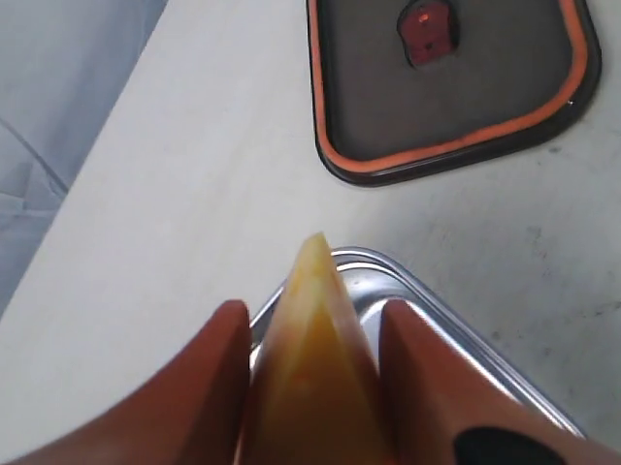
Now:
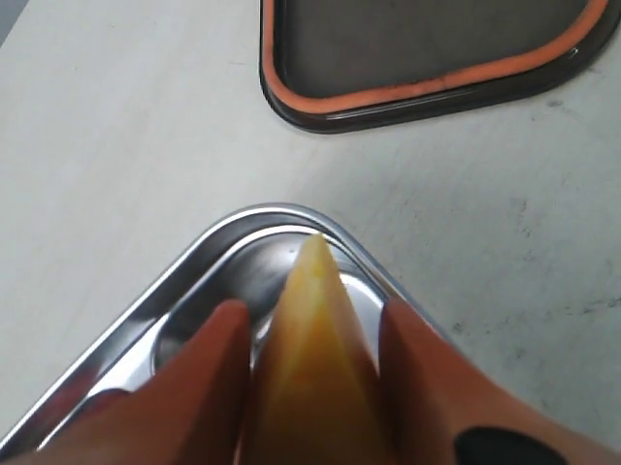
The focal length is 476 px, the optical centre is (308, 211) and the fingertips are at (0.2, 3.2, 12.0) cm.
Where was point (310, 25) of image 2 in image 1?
[352, 102]
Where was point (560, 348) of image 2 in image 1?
[579, 345]
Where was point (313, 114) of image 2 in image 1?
[361, 173]
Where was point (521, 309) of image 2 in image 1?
[545, 316]
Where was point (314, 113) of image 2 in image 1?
[362, 172]
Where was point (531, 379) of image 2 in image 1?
[557, 371]
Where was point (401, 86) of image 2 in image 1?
[427, 147]
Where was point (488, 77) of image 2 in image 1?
[498, 135]
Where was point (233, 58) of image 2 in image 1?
[293, 132]
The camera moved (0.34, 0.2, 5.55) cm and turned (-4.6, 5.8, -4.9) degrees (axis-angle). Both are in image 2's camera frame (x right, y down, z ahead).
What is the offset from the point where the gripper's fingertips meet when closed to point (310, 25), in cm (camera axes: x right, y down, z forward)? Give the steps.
Match in image 1: (352, 102)
Lens distortion: small
With the camera's turn undone = (352, 102) rotated by (4.6, -5.8, 4.9) degrees = (315, 64)
Parallax in y = 64 - 25 = 39 px
Pixels from centre = 64 - 211 = -147 px
Depth = (focal length · move down - pixels from centre · move ahead) / parallax = (476 · 0.2 - (-147) · 5.55) / 39 = (95.2 - (-815.85)) / 39 = 911.05 / 39 = 23.4 cm
Right of the camera = (x - centre x) · depth / focal length = (310 - 308) · 23.4 / 476 = 0.1 cm
Down from the camera = (y - centre y) · depth / focal length = (25 - 211) · 23.4 / 476 = -9.1 cm
From the fingertips = (right, down, depth) - fingertips = (0.1, -9.1, 23.4) - (0.2, 3.2, 12.0) = (-0.1, -12.3, 11.4) cm
Between the fingers? no
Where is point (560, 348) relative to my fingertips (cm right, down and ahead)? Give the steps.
Match in image 1: (579, 345)
Lens distortion: small
With the camera's turn undone = (579, 345) rotated by (4.6, -5.8, 4.9) degrees = (504, 318)
Parallax in x = 504 - 560 = -56 px
Pixels from centre = 504 - 308 = 196 px
Depth = (focal length · move right - pixels from centre · move ahead) / parallax = (476 · 0.34 - 196 · 5.55) / (-56) = (161.84 - 1087.8) / (-56) = -925.96 / (-56) = 16.5 cm
Right of the camera = (x - centre x) · depth / focal length = (560 - 308) · 16.5 / 476 = 8.7 cm
Down from the camera = (y - centre y) · depth / focal length = (348 - 211) · 16.5 / 476 = 4.7 cm
From the fingertips = (right, down, depth) - fingertips = (8.7, 4.7, 16.5) - (0.2, 3.2, 12.0) = (8.5, 1.5, 4.5) cm
Between the fingers? no
